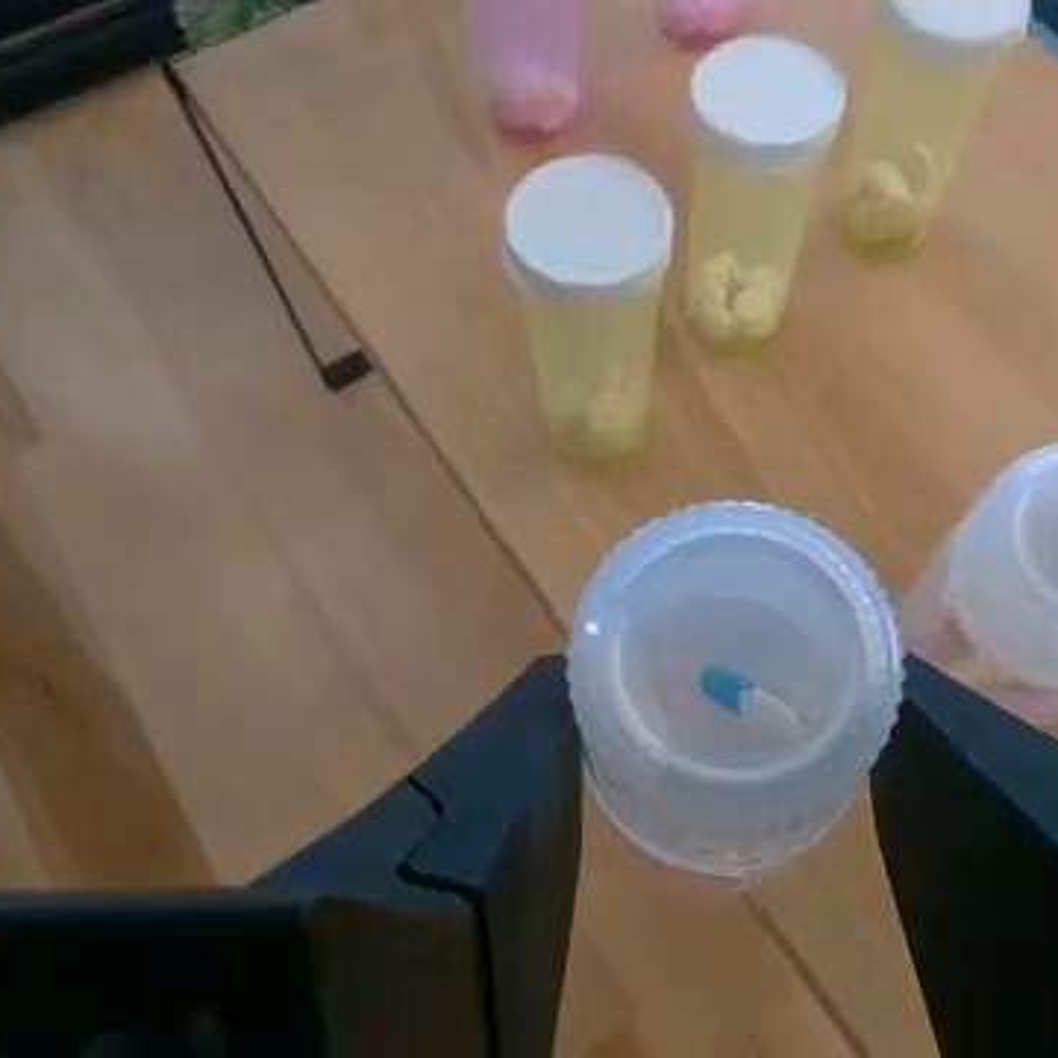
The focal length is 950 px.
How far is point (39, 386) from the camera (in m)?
0.374
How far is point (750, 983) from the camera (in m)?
0.291
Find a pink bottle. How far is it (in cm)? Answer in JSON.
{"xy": [533, 86], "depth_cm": 22.6}
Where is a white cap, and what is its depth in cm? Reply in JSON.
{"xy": [768, 83], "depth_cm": 16.1}
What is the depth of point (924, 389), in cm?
20.8
